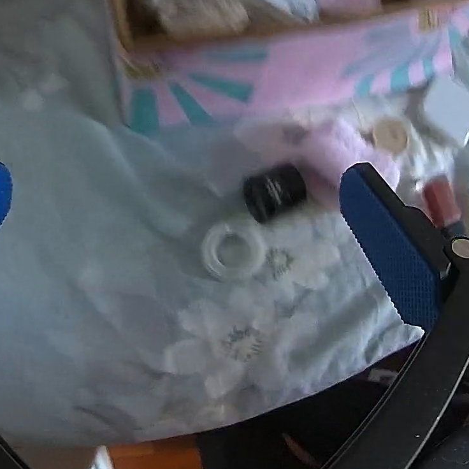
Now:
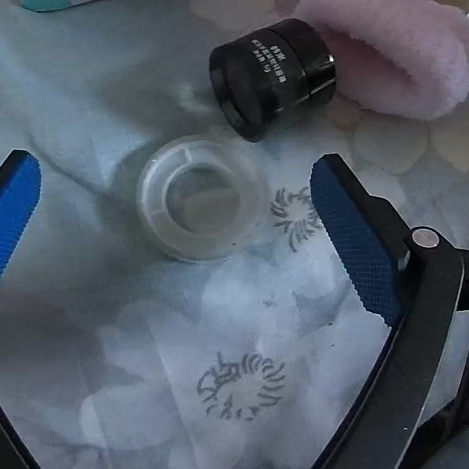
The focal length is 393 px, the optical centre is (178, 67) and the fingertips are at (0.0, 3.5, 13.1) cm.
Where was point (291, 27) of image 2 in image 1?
[286, 168]
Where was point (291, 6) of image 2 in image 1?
[293, 136]
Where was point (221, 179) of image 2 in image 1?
[242, 241]
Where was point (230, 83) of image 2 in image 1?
[253, 197]
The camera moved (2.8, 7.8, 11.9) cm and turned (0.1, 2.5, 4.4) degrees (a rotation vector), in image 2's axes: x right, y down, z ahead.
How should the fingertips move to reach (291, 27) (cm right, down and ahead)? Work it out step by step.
In image 1: (286, 168)
Lens distortion: too large to triangulate
Depth: about 13.8 cm
Right of the camera: about 4.1 cm
Down from the camera: about -1.5 cm
Offset = (right, down, depth) - fingertips = (4.1, -1.5, 13.8) - (0.0, 3.5, 13.1) = (4.1, -5.0, 0.7) cm
Between the fingers? no
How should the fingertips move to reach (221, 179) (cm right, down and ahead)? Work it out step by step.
In image 1: (242, 241)
Lens distortion: too large to triangulate
Depth: about 13.1 cm
Right of the camera = (x - centre x) * depth / focal length = (221 - 178) * 13.1 / 393 = 1.4 cm
Down from the camera = (y - centre y) * depth / focal length = (179 - 67) * 13.1 / 393 = 3.7 cm
Offset = (right, down, depth) - fingertips = (1.4, 3.7, 13.1) - (0.0, 3.5, 13.1) = (1.4, 0.2, 0.0) cm
Between the fingers? yes
